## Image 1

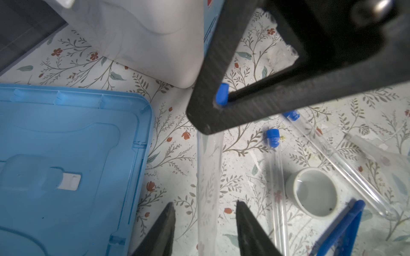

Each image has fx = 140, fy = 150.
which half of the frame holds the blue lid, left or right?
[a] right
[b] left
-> a
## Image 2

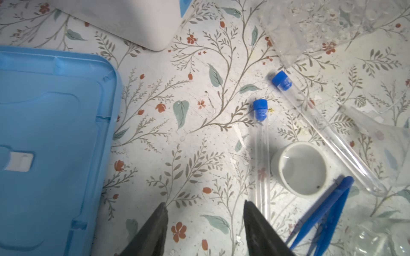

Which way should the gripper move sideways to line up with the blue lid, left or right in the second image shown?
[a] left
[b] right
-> b
